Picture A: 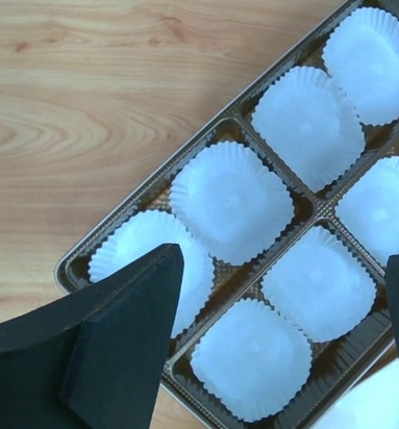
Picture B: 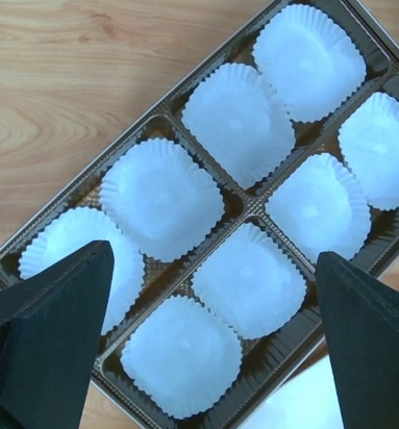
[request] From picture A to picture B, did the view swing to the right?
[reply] yes
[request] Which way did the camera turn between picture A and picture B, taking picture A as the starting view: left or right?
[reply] right
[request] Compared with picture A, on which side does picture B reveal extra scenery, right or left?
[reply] right
